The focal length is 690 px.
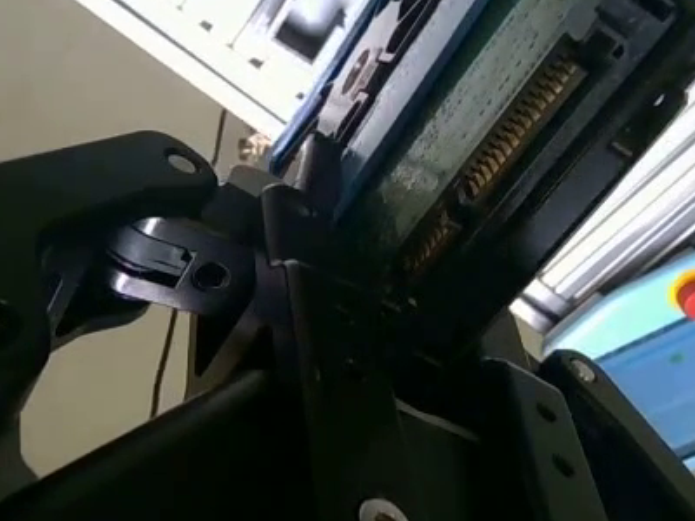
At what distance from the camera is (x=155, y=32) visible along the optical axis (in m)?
0.45

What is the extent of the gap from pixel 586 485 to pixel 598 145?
48mm

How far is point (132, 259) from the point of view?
0.11 m

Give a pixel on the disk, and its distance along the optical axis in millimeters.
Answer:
(515,73), 106 millimeters

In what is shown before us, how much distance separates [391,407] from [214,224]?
0.05m

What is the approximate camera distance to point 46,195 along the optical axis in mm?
90

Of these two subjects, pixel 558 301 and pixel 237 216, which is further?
pixel 558 301

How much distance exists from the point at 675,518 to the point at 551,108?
0.06 metres

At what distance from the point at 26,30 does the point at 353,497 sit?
1444 millimetres

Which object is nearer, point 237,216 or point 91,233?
point 91,233

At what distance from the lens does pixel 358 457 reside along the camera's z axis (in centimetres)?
7.6

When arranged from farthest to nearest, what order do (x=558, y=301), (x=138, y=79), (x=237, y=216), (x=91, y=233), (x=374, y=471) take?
(x=138, y=79), (x=558, y=301), (x=237, y=216), (x=91, y=233), (x=374, y=471)

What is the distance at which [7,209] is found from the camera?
8.5 cm

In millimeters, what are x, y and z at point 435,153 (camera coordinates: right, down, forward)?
(15, -18, 117)

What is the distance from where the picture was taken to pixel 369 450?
7.8 cm

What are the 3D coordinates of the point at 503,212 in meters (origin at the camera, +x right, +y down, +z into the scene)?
(0.024, -0.008, 0.107)

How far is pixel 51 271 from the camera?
93 millimetres

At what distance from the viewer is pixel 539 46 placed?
103mm
